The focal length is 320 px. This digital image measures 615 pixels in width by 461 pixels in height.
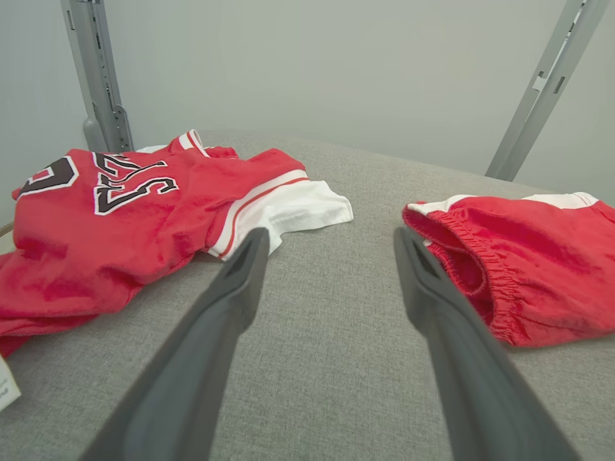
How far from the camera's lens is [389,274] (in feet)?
0.854

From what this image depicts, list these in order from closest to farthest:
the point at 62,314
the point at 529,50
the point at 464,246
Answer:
1. the point at 62,314
2. the point at 464,246
3. the point at 529,50

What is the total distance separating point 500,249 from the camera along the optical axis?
0.230 m

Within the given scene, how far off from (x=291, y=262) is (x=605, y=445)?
240 mm

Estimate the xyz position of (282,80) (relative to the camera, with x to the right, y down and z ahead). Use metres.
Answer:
(-0.059, -0.353, 0.725)

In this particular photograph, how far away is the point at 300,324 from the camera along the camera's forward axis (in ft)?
0.721

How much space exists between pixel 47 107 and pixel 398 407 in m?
0.782

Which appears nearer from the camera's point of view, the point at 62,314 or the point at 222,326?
the point at 222,326

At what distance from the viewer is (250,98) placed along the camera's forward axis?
764mm

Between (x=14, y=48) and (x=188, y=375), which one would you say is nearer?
(x=188, y=375)

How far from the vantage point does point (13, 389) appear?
154mm

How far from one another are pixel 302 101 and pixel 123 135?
509 millimetres

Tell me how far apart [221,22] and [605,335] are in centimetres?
82.5

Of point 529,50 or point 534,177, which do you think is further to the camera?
point 534,177

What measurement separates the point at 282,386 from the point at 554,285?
19.9 cm

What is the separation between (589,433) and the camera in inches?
7.12

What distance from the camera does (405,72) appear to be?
0.663 meters

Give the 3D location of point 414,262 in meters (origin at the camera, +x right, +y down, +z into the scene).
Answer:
(0.030, 0.009, 0.086)

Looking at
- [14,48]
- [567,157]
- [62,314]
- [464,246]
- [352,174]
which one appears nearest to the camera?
[62,314]

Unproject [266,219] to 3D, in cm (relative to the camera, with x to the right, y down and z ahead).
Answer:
(-3.4, -0.9, 26.2)

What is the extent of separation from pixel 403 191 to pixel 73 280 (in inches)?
12.87

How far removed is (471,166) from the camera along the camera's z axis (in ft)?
2.475

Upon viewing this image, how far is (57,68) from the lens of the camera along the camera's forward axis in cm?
60.7
